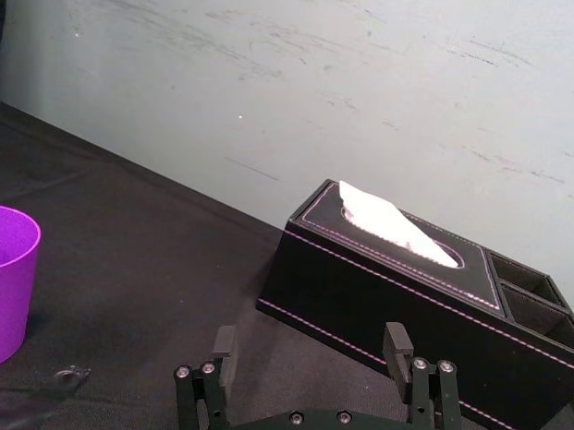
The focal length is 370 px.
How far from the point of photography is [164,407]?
0.220 meters

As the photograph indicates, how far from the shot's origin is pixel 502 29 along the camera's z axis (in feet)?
1.719

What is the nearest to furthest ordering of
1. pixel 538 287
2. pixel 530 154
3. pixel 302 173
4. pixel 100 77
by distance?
pixel 538 287
pixel 530 154
pixel 302 173
pixel 100 77

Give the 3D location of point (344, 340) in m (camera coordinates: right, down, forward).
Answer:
(0.048, 0.105, 0.301)

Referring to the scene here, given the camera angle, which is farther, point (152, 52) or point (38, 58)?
point (38, 58)

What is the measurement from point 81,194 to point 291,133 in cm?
38.8

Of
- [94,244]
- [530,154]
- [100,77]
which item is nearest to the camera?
[94,244]

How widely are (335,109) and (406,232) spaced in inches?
15.19

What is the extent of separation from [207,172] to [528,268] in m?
0.588

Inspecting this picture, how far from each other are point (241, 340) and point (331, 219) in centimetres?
12.1

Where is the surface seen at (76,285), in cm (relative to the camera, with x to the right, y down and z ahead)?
(-16.4, 5.5, 28.1)

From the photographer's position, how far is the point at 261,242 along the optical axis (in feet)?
1.372

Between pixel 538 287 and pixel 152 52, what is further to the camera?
pixel 152 52

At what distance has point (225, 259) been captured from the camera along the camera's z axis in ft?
1.211

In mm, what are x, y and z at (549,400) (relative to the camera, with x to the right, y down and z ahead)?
(190, 135, 258)

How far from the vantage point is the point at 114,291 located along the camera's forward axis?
0.288m

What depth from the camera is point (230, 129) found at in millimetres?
712

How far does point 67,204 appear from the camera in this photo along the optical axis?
1.204ft

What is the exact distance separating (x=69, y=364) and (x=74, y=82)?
0.764m

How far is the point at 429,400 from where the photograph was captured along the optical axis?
0.454ft

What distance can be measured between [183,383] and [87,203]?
29.8 cm

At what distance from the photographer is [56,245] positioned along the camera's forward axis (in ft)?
1.023

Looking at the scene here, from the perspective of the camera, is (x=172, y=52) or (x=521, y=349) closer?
(x=521, y=349)
